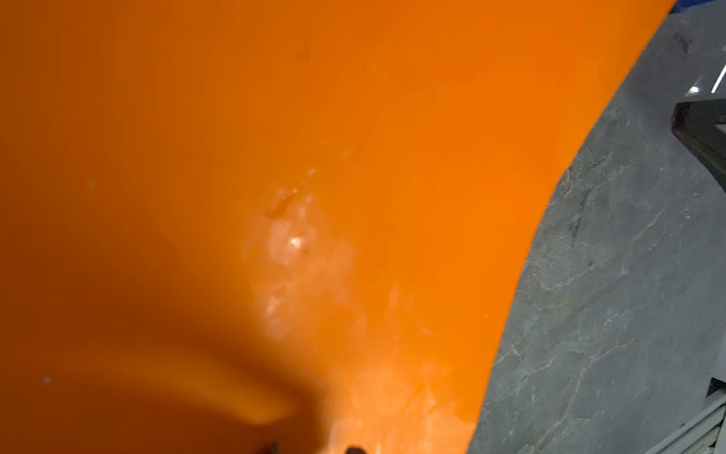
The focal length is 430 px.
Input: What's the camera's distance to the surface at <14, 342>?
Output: 0.056 m, roughly.
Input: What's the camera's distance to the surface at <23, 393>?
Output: 0.058 m, roughly.
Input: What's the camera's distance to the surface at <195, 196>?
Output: 0.066 m, roughly.
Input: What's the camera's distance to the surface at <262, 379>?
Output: 0.084 m, roughly.
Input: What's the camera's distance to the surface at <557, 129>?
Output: 0.112 m, roughly.
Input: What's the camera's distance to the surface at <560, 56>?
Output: 0.102 m, roughly.
